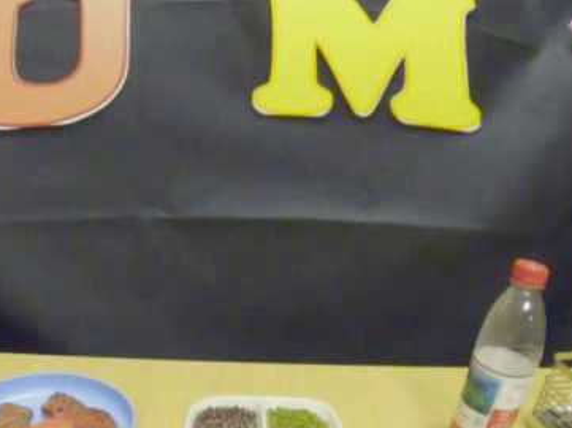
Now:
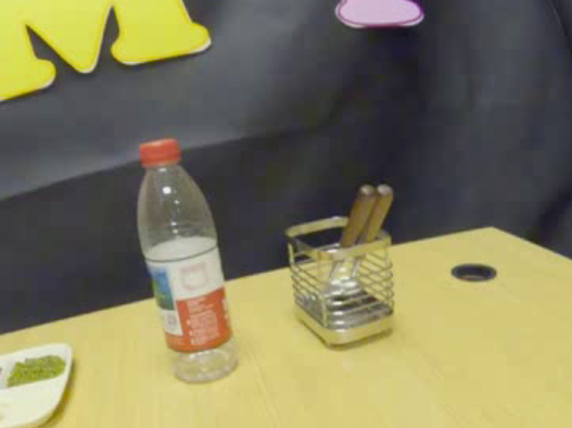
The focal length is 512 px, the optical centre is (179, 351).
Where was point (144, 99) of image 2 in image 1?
[406, 162]
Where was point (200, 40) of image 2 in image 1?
[472, 120]
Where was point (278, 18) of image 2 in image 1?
[540, 120]
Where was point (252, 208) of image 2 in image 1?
[470, 301]
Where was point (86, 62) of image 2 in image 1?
[364, 105]
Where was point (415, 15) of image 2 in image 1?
out of view
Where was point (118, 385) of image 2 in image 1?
out of view
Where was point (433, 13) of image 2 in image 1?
out of view
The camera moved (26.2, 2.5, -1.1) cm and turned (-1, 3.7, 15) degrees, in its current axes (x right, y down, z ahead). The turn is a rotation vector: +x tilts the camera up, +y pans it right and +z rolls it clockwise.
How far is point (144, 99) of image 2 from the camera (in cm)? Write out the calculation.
Match in image 1: (406, 162)
Lens distortion: too large to triangulate
Estimated depth: about 67.1 cm
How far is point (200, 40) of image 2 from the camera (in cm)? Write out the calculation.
Match in image 1: (472, 120)
Lens distortion: too large to triangulate
Estimated depth: about 63.6 cm
